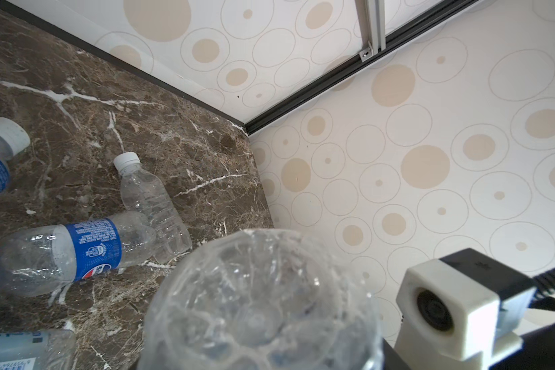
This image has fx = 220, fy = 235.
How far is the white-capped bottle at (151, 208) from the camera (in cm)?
29.8
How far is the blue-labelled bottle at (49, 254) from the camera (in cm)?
19.2
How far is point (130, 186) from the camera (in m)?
0.311
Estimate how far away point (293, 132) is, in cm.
74.3
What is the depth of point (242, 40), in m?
0.477
